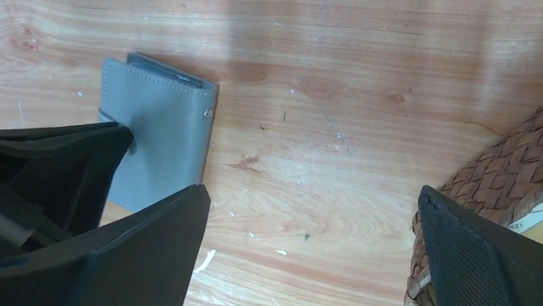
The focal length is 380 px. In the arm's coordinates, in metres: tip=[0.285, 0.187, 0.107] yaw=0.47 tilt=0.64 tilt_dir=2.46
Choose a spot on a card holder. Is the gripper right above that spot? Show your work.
Card holder: at (159, 100)
Going straight down, the gripper lands at: (357, 137)
Offset right in the image ≈ -0.124 m
Offset up in the image ≈ 0.021 m
Image right, in the arm's axes = (cos(yaw), sin(yaw)) = (cos(0.47), sin(0.47)) = (0.892, 0.453)
Image up, in the arm's axes = (-sin(yaw), cos(yaw)) = (-0.453, 0.892)
Move = offset right * image right + offset up * image up = -0.124 * (0.892, 0.453) + 0.021 * (-0.453, 0.892) = (-0.120, -0.037) m
New position = tip + move = (0.285, 0.187) + (-0.120, -0.037) = (0.165, 0.150) m
Distance to move = sqrt((-0.120)^2 + (-0.037)^2) = 0.126 m
Lined up (within 0.02 m)? 0.126 >= 0.02, so no
